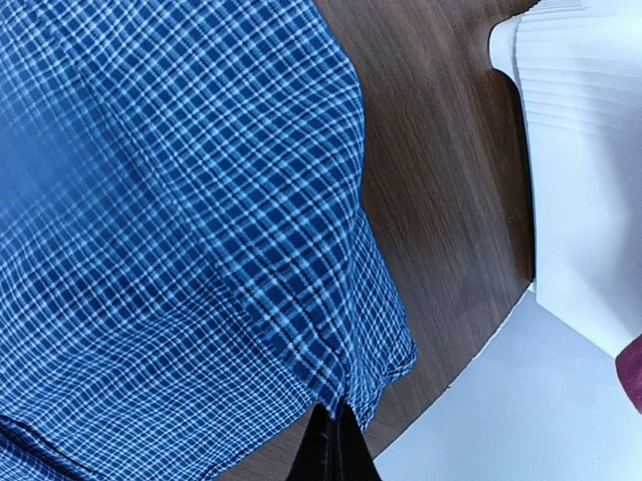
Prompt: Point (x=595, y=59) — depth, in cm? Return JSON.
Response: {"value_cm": 11.9}

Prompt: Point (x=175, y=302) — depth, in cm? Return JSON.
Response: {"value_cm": 12.4}

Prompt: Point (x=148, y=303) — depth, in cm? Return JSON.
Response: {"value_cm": 11.7}

